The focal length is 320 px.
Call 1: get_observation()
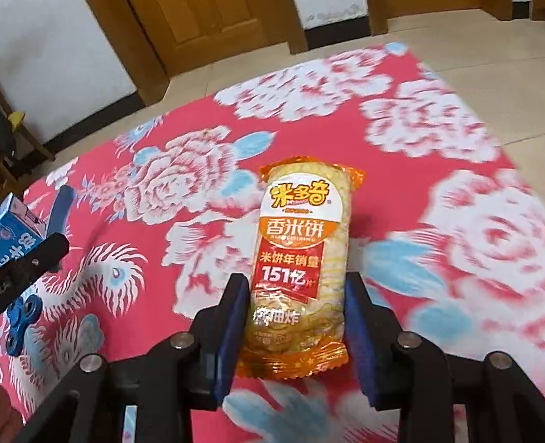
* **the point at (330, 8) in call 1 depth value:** 1.31 metres.
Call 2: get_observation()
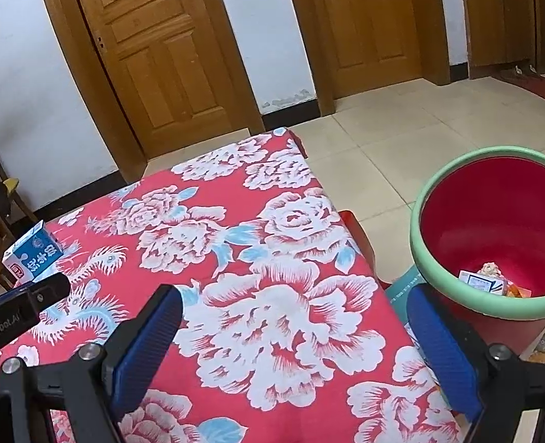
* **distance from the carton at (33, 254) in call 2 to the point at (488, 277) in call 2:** 0.75 metres.
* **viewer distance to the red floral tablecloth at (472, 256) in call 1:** 0.15 metres.
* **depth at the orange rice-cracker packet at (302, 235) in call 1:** 0.12 metres.
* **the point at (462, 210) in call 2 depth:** 0.40 metres.
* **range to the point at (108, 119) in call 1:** 1.73 metres.
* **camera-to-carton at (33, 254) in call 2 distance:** 0.43 metres.
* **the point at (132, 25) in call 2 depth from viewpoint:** 1.55 metres.
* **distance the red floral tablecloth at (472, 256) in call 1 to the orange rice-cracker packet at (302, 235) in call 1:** 0.10 metres.
